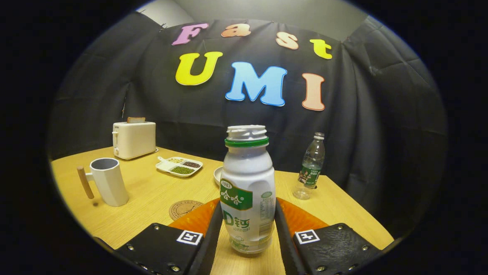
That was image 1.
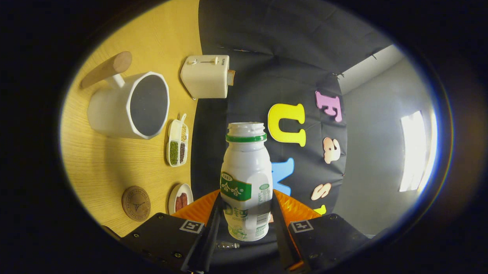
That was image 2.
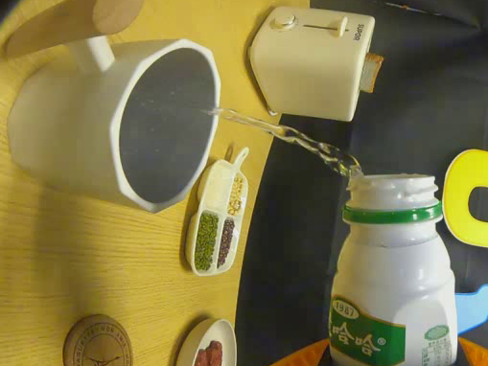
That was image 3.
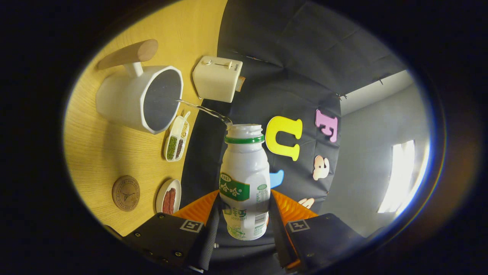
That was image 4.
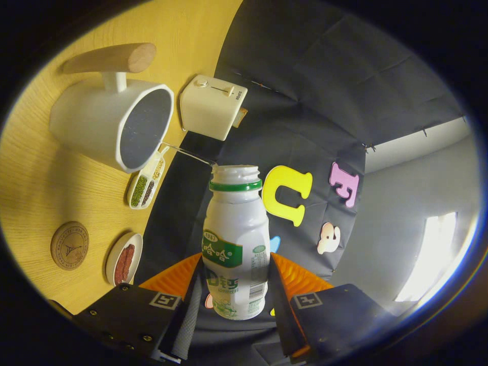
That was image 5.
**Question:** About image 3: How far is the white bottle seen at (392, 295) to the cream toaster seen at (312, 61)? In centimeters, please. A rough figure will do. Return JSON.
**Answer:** {"value_cm": 47}

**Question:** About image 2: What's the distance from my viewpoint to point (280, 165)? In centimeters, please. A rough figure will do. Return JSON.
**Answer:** {"value_cm": 85}

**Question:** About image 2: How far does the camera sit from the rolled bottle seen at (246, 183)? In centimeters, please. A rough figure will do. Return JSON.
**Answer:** {"value_cm": 10}

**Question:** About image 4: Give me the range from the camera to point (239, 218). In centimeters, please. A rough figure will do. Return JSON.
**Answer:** {"value_cm": 10}

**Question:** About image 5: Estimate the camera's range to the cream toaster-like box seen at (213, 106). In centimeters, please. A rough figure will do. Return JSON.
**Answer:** {"value_cm": 45}

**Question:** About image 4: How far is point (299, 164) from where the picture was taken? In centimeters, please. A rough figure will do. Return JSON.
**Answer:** {"value_cm": 94}

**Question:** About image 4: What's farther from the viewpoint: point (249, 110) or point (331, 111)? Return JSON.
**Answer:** {"value": "point (331, 111)"}

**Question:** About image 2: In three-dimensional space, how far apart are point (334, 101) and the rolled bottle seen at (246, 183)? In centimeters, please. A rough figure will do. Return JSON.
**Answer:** {"value_cm": 146}

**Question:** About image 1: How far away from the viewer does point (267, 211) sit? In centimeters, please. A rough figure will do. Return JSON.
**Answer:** {"value_cm": 10}

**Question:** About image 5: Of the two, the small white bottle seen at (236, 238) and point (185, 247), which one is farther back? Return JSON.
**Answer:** {"value": "point (185, 247)"}

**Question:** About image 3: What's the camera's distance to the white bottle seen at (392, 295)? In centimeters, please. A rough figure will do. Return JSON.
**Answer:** {"value_cm": 8}

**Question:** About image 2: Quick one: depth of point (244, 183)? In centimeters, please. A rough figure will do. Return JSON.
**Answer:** {"value_cm": 10}

